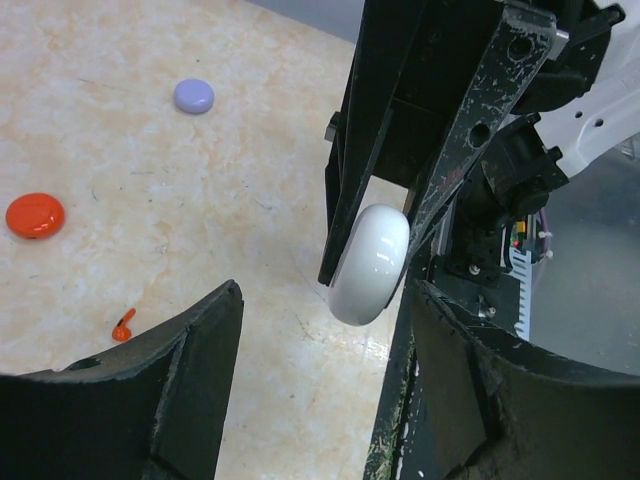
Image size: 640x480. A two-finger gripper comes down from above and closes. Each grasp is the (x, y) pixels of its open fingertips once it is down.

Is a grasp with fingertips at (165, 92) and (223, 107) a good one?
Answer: Yes

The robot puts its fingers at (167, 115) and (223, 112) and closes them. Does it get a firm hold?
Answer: No

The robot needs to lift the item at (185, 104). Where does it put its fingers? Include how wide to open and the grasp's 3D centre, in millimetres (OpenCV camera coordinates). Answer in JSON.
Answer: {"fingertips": [[166, 100], [222, 100]], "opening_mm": 70, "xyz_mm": [-170, -183, 507]}

